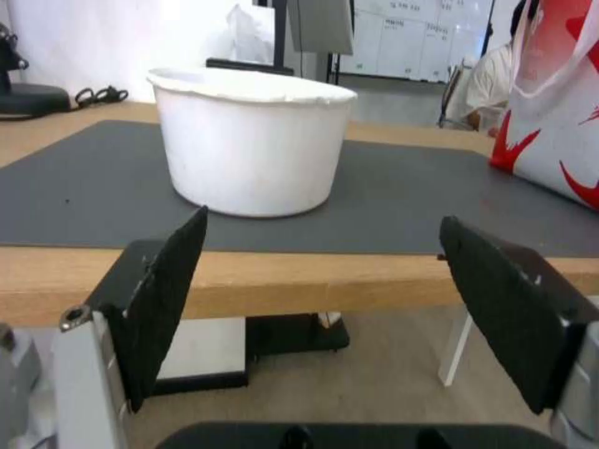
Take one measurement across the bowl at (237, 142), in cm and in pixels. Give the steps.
True size ≈ 18.4 cm
Opposite edges: (161, 133), (339, 155)
Apparent size = √((339 - 161)² + (155 - 133)²) = 179 px
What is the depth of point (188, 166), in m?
0.290
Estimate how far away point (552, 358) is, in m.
0.073
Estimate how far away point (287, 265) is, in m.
0.257
